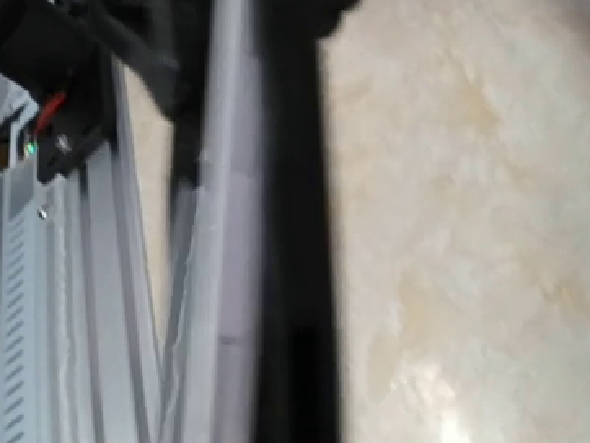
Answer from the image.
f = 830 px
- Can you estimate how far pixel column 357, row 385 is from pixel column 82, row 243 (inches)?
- 9.1 inches.
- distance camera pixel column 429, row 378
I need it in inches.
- 11.2 inches.
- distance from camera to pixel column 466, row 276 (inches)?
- 11.6 inches.
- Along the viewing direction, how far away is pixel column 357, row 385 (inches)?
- 12.0 inches.
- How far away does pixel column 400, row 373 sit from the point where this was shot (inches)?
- 11.6 inches.
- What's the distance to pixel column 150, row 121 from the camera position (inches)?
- 19.2 inches.
